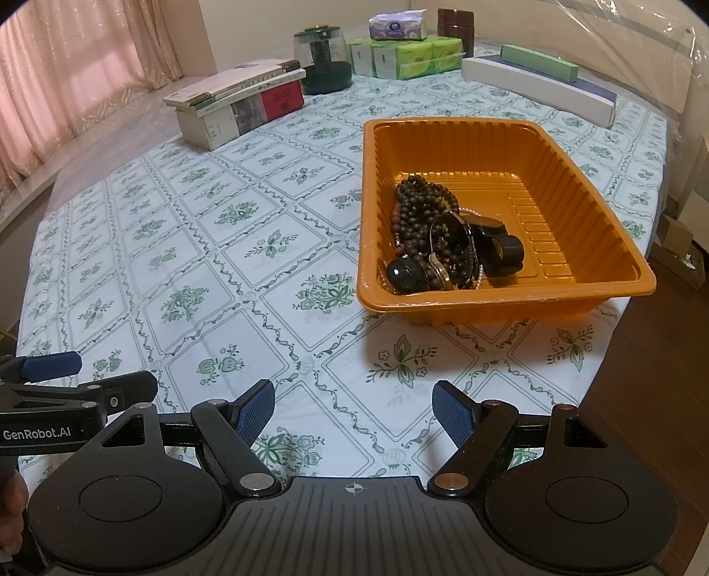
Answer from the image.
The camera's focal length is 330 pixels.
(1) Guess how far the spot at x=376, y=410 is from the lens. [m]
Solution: 0.198 meters
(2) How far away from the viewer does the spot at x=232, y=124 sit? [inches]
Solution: 19.6 inches
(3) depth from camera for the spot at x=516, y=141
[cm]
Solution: 31.7 centimeters
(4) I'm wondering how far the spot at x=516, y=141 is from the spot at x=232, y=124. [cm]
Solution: 46.1 centimeters
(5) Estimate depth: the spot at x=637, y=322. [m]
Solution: 0.206 meters
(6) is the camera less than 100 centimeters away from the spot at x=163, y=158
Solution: yep
